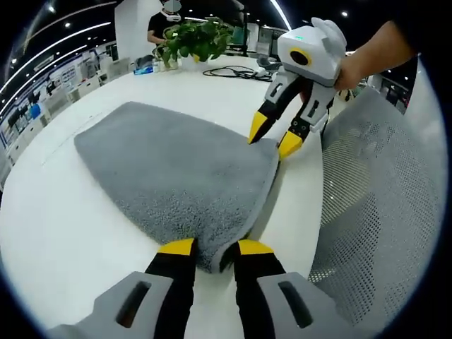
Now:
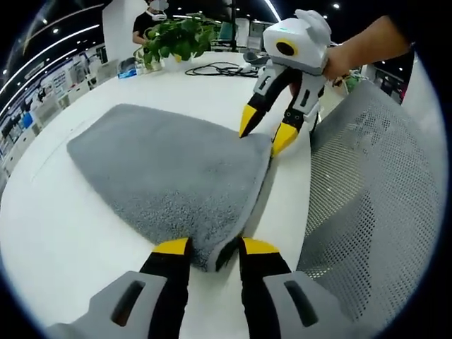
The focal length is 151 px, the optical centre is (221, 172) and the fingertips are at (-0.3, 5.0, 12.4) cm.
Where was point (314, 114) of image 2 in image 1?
[321, 125]
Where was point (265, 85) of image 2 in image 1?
[276, 93]
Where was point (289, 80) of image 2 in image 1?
[300, 89]
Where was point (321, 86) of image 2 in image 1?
[331, 98]
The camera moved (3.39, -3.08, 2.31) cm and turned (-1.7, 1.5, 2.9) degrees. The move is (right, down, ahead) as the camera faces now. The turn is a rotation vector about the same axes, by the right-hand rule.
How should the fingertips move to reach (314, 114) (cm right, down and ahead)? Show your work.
Match in image 1: (321, 125)
Lens distortion: too large to triangulate
Depth by eye ~ 15.1 cm
Right of the camera ~ 11.7 cm
Down from the camera ~ -7.2 cm
Offset = (right, down, depth) - fingertips = (11.7, -7.2, 15.1) - (-0.3, 5.0, 12.4) = (12.0, -12.2, 2.7) cm
Between the fingers? no
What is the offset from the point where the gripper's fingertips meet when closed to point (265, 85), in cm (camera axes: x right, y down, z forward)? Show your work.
Match in image 1: (276, 93)
Lens distortion: too large to triangulate
Depth by eye ~ 18.2 cm
Right of the camera ~ 6.3 cm
Down from the camera ~ -12.3 cm
Offset = (right, down, depth) - fingertips = (6.3, -12.3, 18.2) - (-0.3, 5.0, 12.4) = (6.6, -17.3, 5.8) cm
Between the fingers? no
